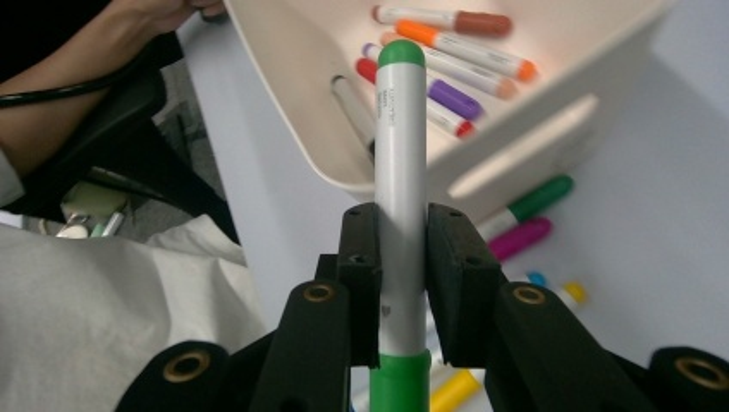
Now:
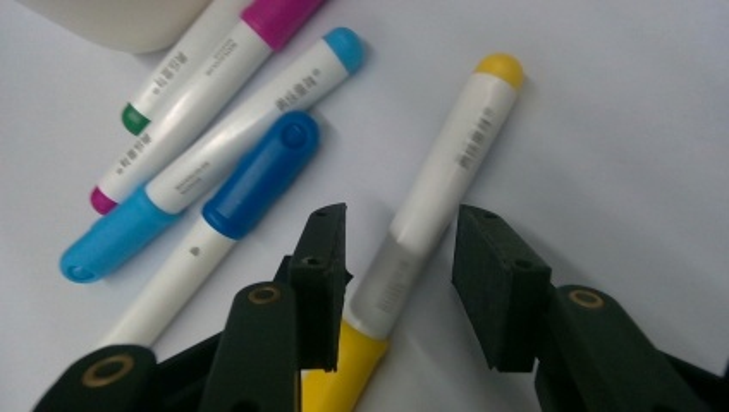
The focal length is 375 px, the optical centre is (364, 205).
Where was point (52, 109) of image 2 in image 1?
hidden
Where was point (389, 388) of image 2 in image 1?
out of view
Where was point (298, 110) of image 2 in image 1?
hidden
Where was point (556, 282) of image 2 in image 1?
on the gripper
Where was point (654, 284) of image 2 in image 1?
out of view
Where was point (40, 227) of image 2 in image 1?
hidden
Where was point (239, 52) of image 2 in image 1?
hidden
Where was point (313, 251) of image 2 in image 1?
on the gripper
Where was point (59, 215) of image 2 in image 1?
hidden
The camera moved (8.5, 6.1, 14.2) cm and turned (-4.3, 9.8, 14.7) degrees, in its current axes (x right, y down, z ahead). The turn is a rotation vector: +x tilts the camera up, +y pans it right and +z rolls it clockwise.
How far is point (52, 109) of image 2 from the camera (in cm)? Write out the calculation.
Match in image 1: hidden, so can't triangulate
Depth by eye: about 17.0 cm
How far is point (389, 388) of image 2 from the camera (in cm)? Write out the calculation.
Match in image 1: out of view, so can't triangulate
Depth by eye: about 11.4 cm
